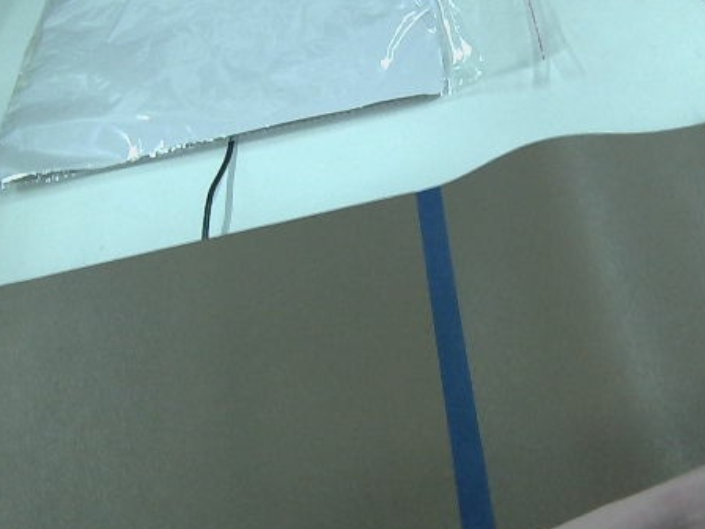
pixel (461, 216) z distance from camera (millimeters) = 279
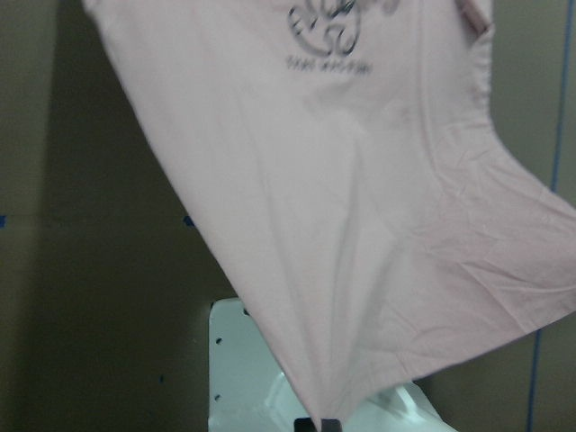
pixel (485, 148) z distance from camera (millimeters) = 493
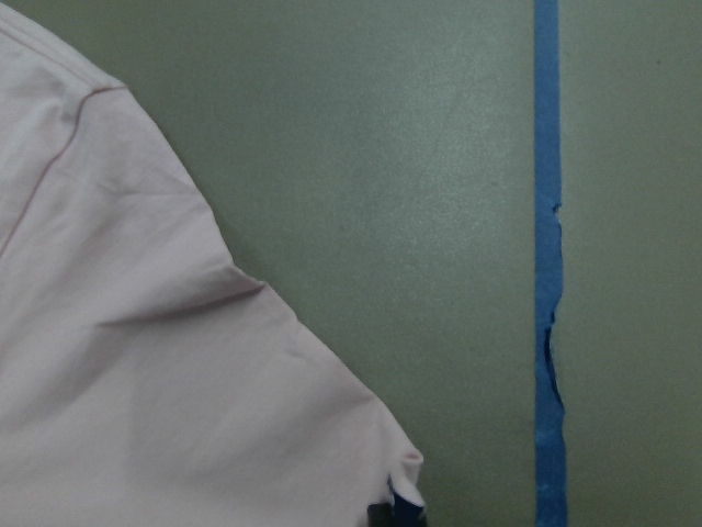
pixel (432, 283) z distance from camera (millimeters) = 184
